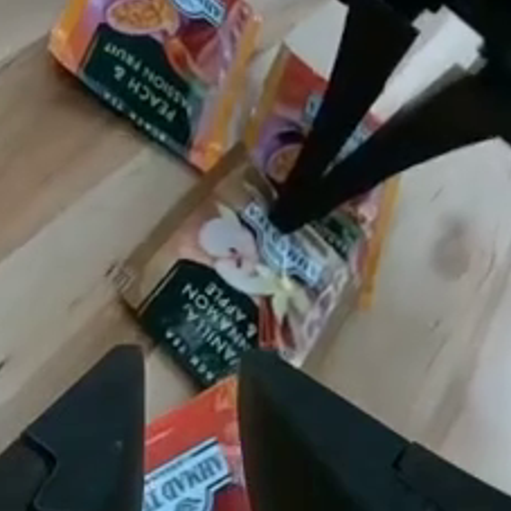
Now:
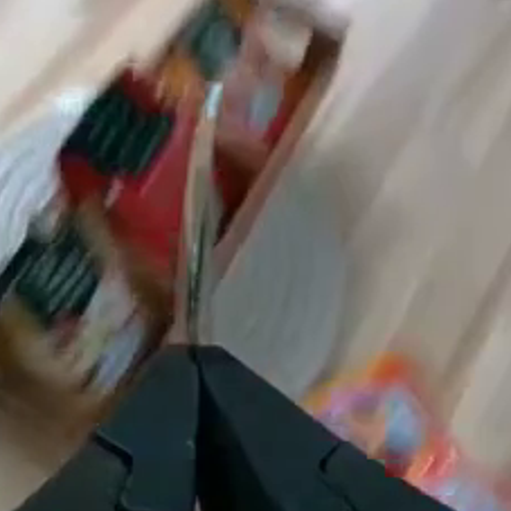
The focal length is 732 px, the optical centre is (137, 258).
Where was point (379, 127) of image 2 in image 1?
out of view
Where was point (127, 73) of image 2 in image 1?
out of view
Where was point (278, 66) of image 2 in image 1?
out of view
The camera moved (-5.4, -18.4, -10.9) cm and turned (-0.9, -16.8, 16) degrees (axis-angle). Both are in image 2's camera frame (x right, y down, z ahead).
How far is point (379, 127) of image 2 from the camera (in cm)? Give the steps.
In image 1: out of view, so can't triangulate
Depth ≈ 42.8 cm
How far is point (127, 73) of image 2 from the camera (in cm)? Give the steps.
In image 1: out of view, so can't triangulate
Depth ≈ 31.1 cm
